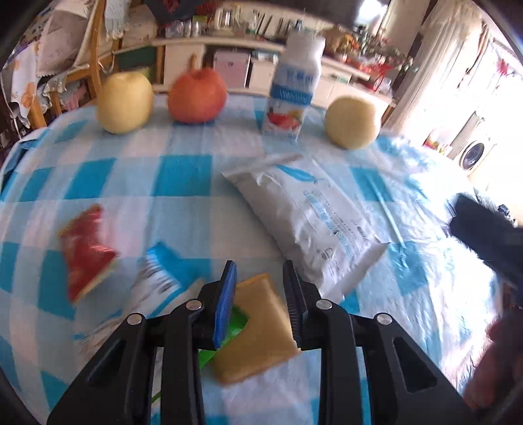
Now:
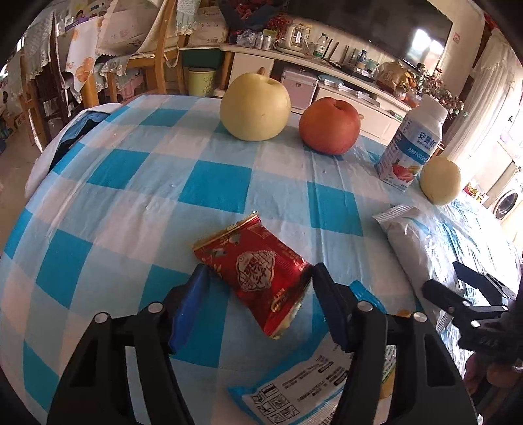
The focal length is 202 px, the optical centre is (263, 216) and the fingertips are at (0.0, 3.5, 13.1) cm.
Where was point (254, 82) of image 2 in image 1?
[110, 85]
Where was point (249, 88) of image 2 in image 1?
[107, 92]
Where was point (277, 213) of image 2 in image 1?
[124, 191]
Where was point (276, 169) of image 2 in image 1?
[136, 152]
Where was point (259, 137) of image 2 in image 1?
[127, 128]
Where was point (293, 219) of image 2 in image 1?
[136, 193]
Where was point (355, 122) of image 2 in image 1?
[216, 86]
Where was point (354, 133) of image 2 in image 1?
[217, 97]
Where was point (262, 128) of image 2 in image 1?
[126, 120]
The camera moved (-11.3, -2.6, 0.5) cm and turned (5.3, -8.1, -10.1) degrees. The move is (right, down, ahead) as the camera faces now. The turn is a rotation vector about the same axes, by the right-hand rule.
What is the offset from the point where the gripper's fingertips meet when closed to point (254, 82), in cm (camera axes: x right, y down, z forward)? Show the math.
In image 1: (110, 85)
Lens distortion: too large to triangulate
Depth: about 17.2 cm
Right of the camera: about -0.9 cm
Down from the camera: about -13.6 cm
From the fingertips = (right, down, depth) - fingertips = (-0.9, -13.6, 17.2) - (0.0, 3.5, 13.1) = (-0.9, -17.1, 4.1) cm
If I closed now, would that point be between the fingertips? no
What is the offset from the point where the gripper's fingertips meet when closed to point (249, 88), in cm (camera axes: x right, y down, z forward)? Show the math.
In image 1: (107, 92)
Lens distortion: too large to triangulate
Depth: about 17.2 cm
Right of the camera: about -1.3 cm
Down from the camera: about -12.8 cm
From the fingertips = (right, down, depth) - fingertips = (-1.3, -12.8, 17.2) - (0.0, 3.5, 13.1) = (-1.3, -16.3, 4.1) cm
If I closed now, would that point be between the fingertips? no
